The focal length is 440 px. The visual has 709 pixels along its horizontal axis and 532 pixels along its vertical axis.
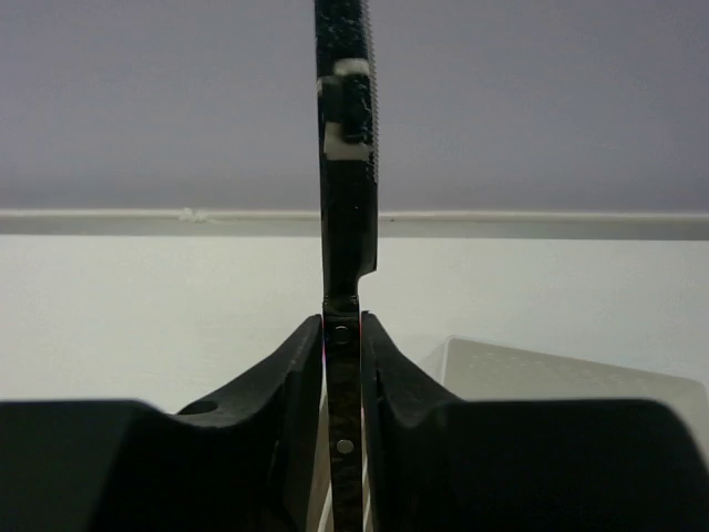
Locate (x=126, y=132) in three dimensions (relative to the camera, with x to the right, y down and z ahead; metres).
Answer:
(-0.185, -0.110, 0.349)

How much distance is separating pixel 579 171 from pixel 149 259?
1.211 feet

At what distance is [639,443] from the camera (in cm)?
3.2

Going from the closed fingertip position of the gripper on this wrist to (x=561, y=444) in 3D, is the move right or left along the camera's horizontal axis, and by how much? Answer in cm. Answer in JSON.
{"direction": "right", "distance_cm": 2.0}

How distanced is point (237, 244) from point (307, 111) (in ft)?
0.425

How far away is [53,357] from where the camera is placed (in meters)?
0.323

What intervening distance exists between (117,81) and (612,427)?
14.45 inches

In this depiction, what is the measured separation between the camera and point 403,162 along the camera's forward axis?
359 mm

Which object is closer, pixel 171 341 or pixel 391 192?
pixel 171 341

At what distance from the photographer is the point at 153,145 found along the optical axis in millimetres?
360

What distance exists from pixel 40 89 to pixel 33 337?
18.7 centimetres

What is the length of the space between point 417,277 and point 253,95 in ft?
0.605

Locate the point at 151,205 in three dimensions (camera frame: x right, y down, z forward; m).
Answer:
(-0.198, -0.061, 0.420)

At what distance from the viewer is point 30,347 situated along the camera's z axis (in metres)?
0.329

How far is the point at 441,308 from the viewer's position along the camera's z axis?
335mm

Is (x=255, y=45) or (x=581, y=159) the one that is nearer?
(x=255, y=45)

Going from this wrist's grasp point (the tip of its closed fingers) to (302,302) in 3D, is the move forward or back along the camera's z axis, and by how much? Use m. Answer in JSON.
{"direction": "forward", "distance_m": 0.194}

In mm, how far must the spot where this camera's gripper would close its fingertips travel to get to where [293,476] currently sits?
75

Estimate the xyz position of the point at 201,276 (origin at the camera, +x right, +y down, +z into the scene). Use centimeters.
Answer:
(-12.9, 0.6, 36.2)

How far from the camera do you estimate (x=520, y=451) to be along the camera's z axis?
0.032m

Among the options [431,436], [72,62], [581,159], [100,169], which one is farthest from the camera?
[100,169]

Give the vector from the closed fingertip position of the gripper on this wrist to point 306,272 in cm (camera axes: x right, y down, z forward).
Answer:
(-3.6, -1.7, 21.0)

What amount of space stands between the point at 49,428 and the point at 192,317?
0.324 metres

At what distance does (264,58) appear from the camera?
11.43 inches

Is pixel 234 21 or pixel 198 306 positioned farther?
pixel 198 306

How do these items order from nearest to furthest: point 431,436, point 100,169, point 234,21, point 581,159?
point 431,436
point 234,21
point 581,159
point 100,169

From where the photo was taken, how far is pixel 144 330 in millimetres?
333
